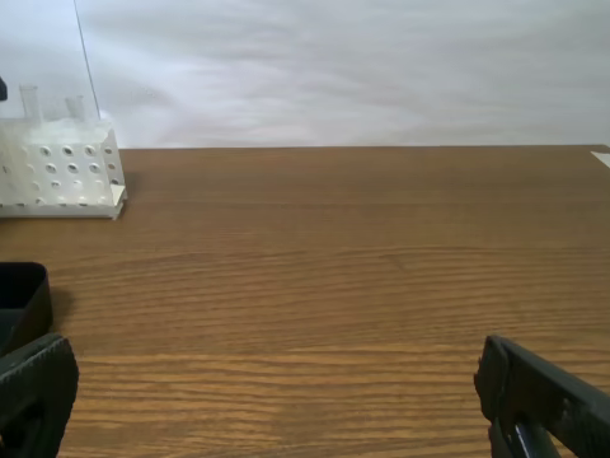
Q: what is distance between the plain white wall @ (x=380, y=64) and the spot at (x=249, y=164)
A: 8.9 inches
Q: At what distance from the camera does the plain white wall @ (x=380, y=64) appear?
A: 22.8 inches
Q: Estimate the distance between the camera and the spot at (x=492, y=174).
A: 23.1 inches
